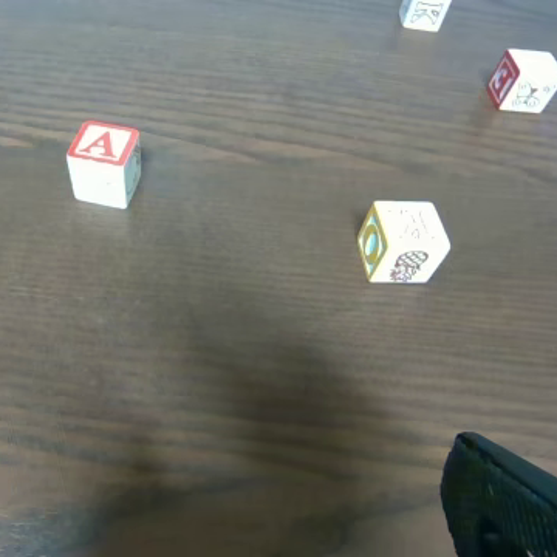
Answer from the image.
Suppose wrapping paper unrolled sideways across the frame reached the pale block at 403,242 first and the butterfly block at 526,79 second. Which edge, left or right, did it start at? Left
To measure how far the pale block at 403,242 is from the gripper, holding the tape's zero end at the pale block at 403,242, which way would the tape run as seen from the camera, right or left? Left
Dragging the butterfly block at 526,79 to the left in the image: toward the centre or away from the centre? Toward the centre
